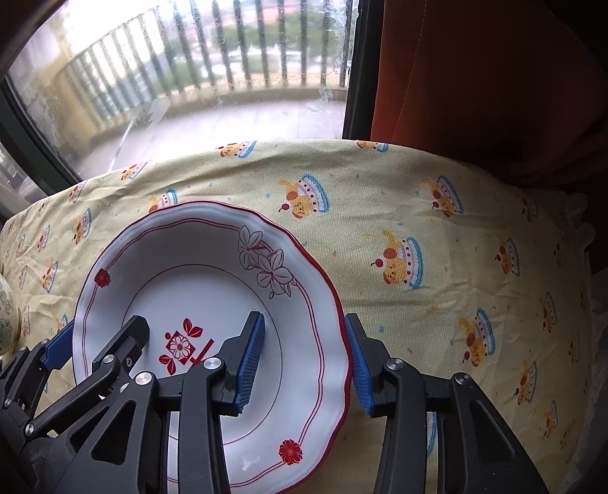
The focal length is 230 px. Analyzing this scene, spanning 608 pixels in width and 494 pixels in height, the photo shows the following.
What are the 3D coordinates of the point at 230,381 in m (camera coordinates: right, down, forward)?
(-0.024, 0.041, 0.070)

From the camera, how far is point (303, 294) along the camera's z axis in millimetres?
110

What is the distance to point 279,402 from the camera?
4.12 inches

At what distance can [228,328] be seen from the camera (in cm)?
12.4

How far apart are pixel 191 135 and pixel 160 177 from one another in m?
1.461

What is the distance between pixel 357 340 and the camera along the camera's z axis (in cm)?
9.5

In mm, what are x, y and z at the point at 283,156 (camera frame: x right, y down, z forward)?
(-15, -85, 179)

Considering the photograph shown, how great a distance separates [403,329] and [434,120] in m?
0.188

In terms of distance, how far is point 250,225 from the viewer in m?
0.122

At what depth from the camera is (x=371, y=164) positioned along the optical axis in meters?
0.174

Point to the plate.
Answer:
(213, 289)

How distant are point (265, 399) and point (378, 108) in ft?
0.907

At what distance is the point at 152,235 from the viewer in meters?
0.125

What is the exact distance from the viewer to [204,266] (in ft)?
0.437

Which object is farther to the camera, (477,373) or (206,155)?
(206,155)

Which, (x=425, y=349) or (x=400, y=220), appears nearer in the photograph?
(x=425, y=349)

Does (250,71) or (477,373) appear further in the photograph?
(250,71)

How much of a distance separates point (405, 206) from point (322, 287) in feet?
0.339
